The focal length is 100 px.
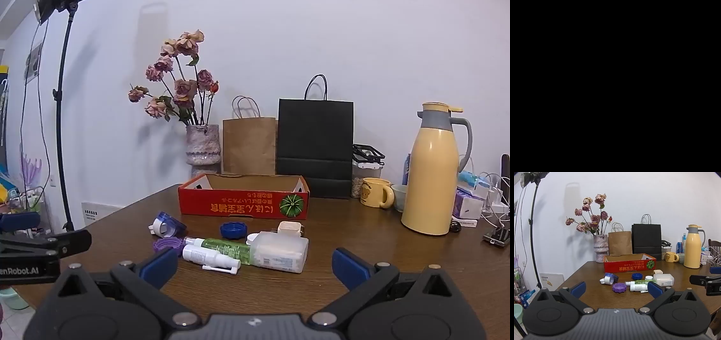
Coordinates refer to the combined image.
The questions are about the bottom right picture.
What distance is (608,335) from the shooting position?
0.04m

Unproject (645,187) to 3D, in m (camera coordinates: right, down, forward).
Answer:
(0.298, -0.744, 0.781)

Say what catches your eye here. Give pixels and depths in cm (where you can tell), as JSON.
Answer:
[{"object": "red cardboard box", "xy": [630, 266], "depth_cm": 56.9}, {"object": "clear plastic box", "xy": [664, 280]}, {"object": "green spray bottle", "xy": [641, 282], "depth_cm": 37.1}, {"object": "brown paper bag", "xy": [620, 242], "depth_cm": 84.1}, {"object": "light stand", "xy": [531, 230]}, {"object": "brown table", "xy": [597, 296], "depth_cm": 33.3}]

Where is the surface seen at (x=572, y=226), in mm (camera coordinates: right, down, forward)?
(-459, -326, 877)

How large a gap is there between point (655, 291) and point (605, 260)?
22.91 inches

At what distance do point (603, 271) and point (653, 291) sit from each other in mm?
516

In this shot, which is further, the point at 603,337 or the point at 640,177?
the point at 640,177

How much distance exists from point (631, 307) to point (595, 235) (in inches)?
25.68

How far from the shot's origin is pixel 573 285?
0.42 metres

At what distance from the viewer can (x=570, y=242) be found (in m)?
0.91

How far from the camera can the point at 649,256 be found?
0.68 m

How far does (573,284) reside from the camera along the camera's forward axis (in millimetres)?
430

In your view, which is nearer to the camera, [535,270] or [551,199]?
[535,270]

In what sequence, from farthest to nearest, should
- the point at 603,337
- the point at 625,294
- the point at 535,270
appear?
the point at 535,270 > the point at 625,294 > the point at 603,337

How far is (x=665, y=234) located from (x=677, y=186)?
0.68 metres

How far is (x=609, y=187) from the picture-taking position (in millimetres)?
790

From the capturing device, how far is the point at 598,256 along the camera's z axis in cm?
82.4

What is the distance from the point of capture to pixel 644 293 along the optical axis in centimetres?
33.5
